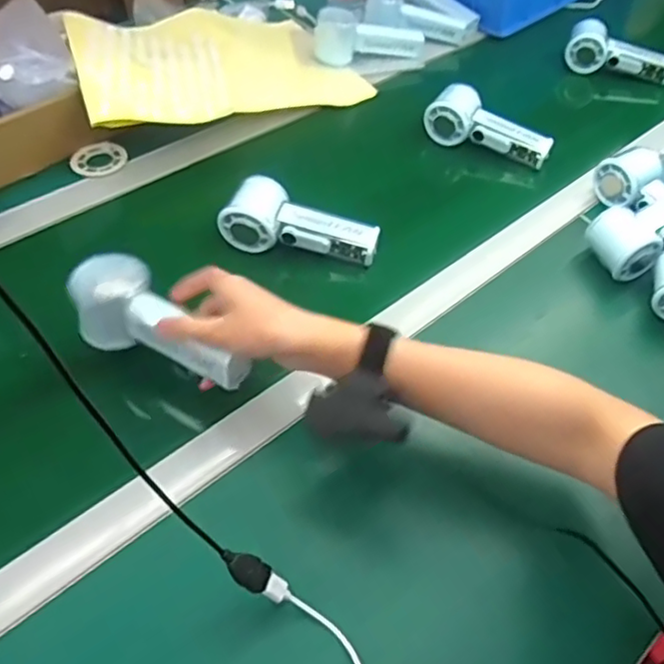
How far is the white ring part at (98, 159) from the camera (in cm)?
70.1
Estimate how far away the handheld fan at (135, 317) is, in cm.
49.3
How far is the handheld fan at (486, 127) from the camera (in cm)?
75.1
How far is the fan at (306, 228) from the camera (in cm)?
61.9
